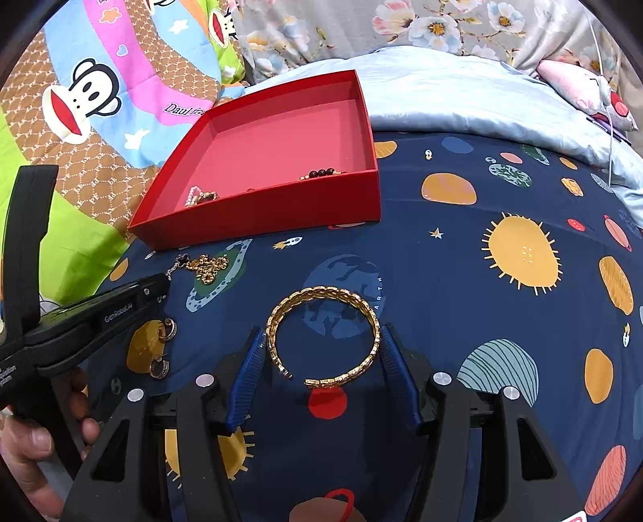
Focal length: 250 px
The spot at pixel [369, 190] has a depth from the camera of 153 mm.
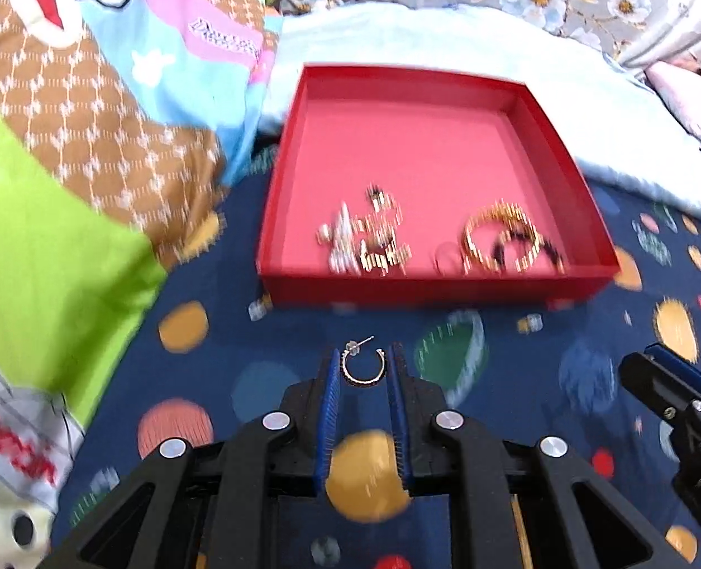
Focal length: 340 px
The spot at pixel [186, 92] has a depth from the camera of 286 mm.
